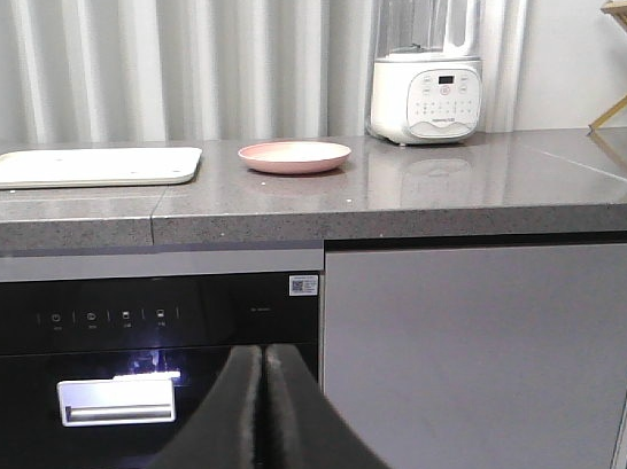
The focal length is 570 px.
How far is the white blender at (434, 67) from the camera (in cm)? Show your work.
Actual size ≈ 20.4 cm
Edges: (374, 67), (480, 67)
Apparent size = 480 − 374 = 106 px
Depth = focal length × actual size / apparent size = 570 × 20.4 / 106 = 109.7 cm
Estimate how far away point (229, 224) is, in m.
0.74
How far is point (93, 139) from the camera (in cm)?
134.4
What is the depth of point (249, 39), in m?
1.28
